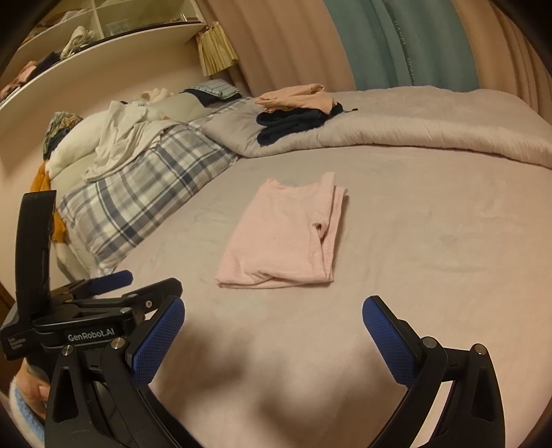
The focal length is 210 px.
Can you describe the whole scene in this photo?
A folded pink cloth lies on a pale bed, with black gripper jaws reaching in from the bottom of the view. Behind it are a bunched-up cover with peach and black fabric on top, and curtains in beige and blue-green. On the left are plaid bedding, a pile of fabrics and a shelf holding more cloth items.
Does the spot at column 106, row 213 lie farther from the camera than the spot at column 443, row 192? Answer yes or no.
Yes.
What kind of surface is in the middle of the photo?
It is a bed covered with a plain, pale beige sheet.
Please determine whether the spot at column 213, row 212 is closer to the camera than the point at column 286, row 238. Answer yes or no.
No.
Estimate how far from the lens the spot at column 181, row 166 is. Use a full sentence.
The spot at column 181, row 166 appears at a camera distance of 680 mm.
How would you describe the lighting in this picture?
The lighting is warm and soft, with blurry shadows near the bottom of the view.
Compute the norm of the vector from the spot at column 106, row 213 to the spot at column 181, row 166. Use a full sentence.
The 3D distance between the spot at column 106, row 213 and the spot at column 181, row 166 comes to 306 mm.
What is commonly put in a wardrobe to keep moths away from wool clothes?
Cedar blocks or lavender sachets
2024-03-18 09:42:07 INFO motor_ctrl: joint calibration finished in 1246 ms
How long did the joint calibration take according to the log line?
The joint calibration took 1246 ms.
